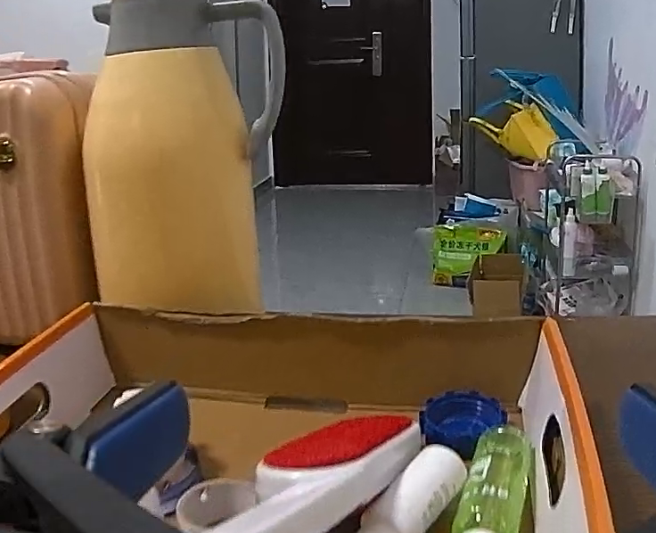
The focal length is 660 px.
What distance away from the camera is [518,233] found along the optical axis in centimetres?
266.7

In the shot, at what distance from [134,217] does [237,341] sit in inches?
4.99

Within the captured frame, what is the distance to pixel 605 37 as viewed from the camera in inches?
89.54

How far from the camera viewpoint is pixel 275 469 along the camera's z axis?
0.939 feet

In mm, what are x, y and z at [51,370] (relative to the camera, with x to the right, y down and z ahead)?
(-186, 70, 414)

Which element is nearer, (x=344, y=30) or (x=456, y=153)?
(x=456, y=153)

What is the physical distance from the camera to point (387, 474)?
30.6 centimetres

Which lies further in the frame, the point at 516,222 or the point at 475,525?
the point at 516,222

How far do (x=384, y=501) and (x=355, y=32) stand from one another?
4528 mm

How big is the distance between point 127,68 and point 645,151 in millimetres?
1757

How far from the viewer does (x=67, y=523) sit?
0.069m

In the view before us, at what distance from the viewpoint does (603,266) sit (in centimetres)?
197.6

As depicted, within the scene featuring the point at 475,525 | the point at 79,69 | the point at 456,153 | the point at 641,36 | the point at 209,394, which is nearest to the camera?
the point at 475,525

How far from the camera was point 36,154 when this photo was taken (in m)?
0.486

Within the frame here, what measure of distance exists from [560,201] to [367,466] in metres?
1.926

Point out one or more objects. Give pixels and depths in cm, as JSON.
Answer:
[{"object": "red-and-white brush", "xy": [338, 457], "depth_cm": 28.9}, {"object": "blue cap", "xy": [463, 413], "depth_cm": 41.3}, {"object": "green bottle", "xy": [494, 484], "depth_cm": 31.1}, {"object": "white bottle", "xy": [418, 493], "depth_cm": 30.6}]

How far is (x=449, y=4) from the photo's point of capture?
14.044ft

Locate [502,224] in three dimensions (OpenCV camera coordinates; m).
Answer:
(0.733, -0.177, 2.735)
